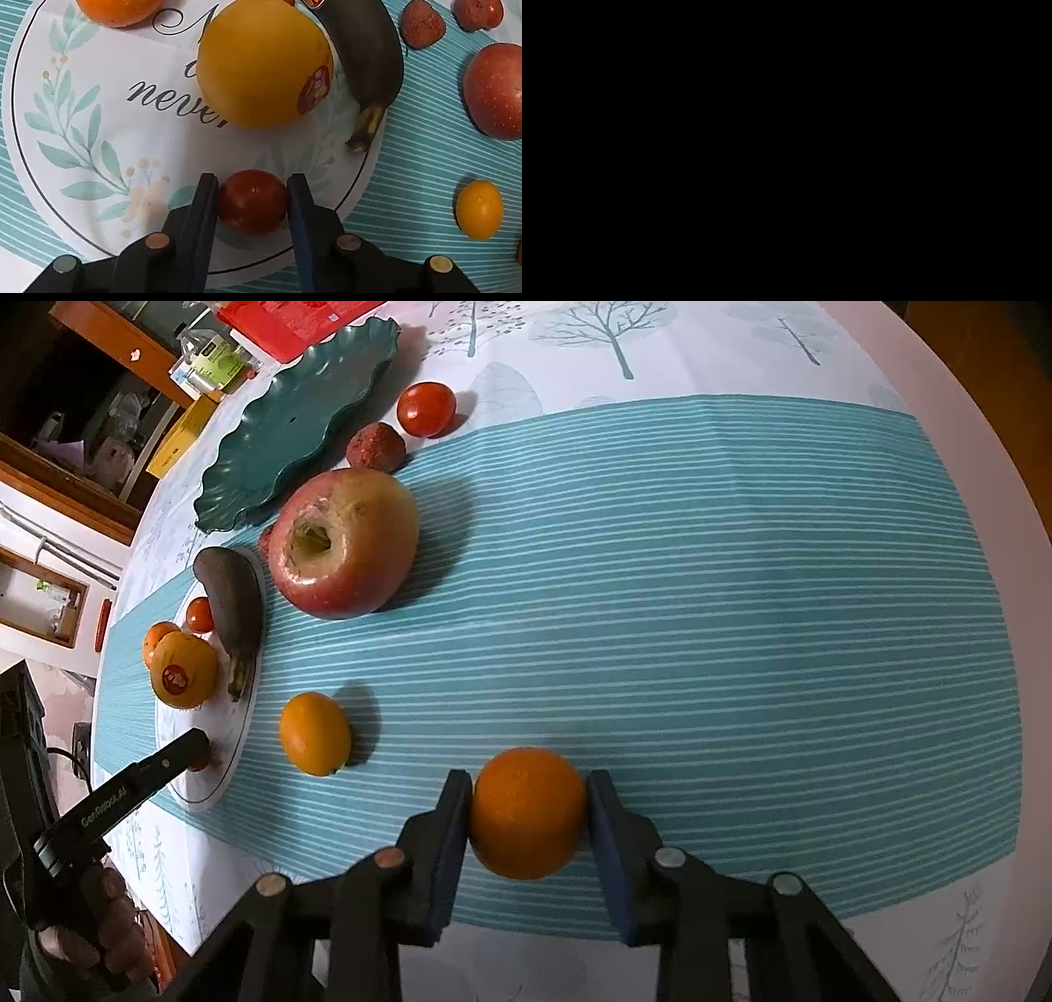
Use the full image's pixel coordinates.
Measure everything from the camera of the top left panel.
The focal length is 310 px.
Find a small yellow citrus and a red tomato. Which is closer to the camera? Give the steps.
Small yellow citrus: at (479, 209), depth ≈ 12.9 cm
Red tomato: at (251, 201), depth ≈ 10.9 cm
Comparison: 10.9 < 12.9
Closer: red tomato
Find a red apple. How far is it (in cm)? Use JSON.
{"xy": [504, 89], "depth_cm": 13.4}
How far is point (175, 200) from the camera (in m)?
0.124
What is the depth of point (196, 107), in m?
0.138
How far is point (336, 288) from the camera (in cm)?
6.3
